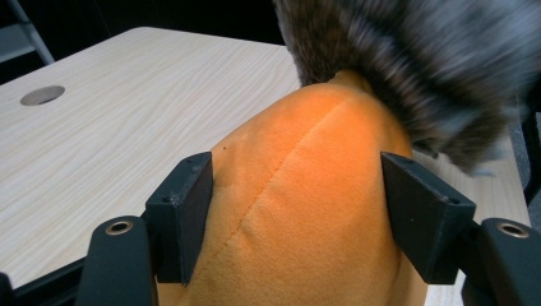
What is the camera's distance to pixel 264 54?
0.413 metres

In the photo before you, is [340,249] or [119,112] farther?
[119,112]

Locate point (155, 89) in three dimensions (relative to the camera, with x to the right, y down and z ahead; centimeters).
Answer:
(-14.7, -8.1, 35.0)

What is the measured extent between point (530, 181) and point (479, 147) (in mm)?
135

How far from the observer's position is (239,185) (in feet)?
0.273

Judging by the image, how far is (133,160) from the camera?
0.257m

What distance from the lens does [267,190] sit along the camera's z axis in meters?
0.081

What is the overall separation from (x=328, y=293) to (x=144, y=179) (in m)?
0.208

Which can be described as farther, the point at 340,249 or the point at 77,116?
the point at 77,116

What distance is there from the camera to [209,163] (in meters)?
0.090

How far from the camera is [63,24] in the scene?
1.469m

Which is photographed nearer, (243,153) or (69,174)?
(243,153)

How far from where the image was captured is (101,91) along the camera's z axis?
1.165ft

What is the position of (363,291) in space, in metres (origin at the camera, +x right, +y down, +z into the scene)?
(0.029, 0.044, 0.088)

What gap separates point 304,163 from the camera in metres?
0.095

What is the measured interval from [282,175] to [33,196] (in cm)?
24.5

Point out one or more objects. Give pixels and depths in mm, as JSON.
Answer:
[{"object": "ball", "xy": [300, 211], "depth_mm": 81}]

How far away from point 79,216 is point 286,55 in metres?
0.323
